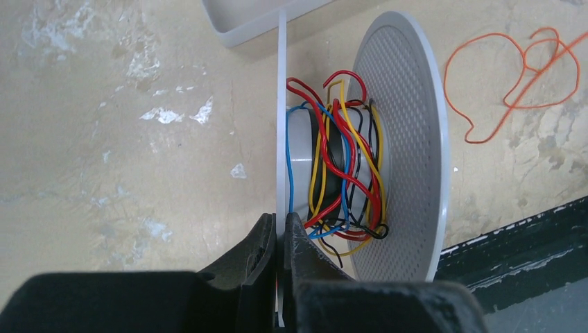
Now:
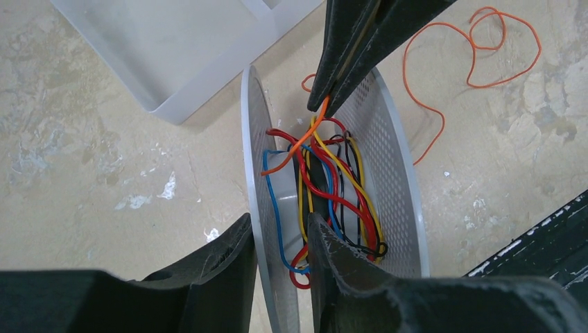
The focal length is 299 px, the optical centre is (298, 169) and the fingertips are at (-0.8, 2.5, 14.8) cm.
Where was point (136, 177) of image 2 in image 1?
[170, 90]
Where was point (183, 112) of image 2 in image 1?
[241, 39]
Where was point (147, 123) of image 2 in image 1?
[194, 35]
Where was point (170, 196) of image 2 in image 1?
[203, 120]
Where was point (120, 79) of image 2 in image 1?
out of view
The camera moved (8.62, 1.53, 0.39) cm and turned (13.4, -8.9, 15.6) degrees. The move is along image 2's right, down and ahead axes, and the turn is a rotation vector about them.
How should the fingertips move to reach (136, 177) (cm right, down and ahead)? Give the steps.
In image 1: (170, 90)
Lens distortion: small
Corrected for the turn = (170, 90) rotated by (-13.4, 8.9, -15.6) degrees = (218, 191)
Shift in x = 218 - 136 = 82 px
Pixels from centre = 218 - 298 = -80 px
Depth = (focal length * move right - pixels from centre * move ahead) / shift = (299 * 8.62 - (-80) * 0.39) / 82 = (2577.38 - (-31.2)) / 82 = 2608.58 / 82 = 31.8 cm
Right of the camera: about -17.4 cm
Down from the camera: about 0.8 cm
Offset = (right, down, depth) - fingertips = (-17.4, 0.8, 31.8) - (-0.8, 2.5, 14.8) = (-16.6, -1.7, 17.0) cm
Between the fingers? no
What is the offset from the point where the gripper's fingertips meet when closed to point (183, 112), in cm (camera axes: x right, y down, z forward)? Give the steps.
In image 1: (241, 39)
Lens distortion: small
Corrected for the turn = (241, 39) rotated by (-13.4, 8.9, -15.6) degrees = (269, 129)
Shift in x = 269 - 183 = 86 px
Pixels from centre = 269 - 298 = -29 px
Depth = (focal length * move right - pixels from centre * move ahead) / shift = (299 * 8.62 - (-29) * 0.39) / 86 = (2577.38 - (-11.31)) / 86 = 2588.69 / 86 = 30.1 cm
Right of the camera = (x - centre x) * depth / focal length = (183 - 298) * 30.1 / 299 = -11.6 cm
Down from the camera = (y - centre y) * depth / focal length = (112 - 169) * 30.1 / 299 = -5.7 cm
Offset = (right, down, depth) - fingertips = (-11.6, -5.7, 30.1) - (-0.8, 2.5, 14.8) = (-10.8, -8.2, 15.3) cm
Between the fingers? no
